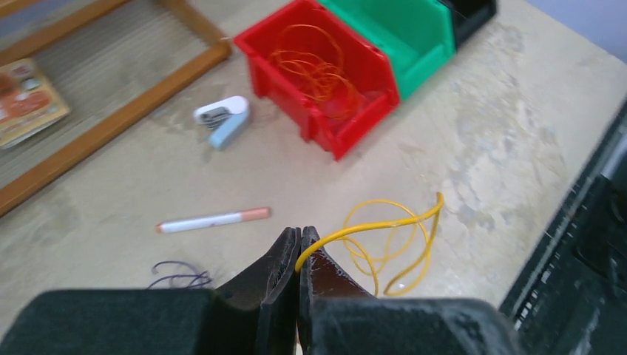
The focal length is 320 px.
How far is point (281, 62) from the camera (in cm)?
40.4
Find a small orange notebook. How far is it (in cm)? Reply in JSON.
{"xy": [33, 106], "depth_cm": 36.5}
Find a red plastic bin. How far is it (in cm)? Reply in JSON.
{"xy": [257, 44], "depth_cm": 37.8}
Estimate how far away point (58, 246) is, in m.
0.338
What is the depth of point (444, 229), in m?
0.382
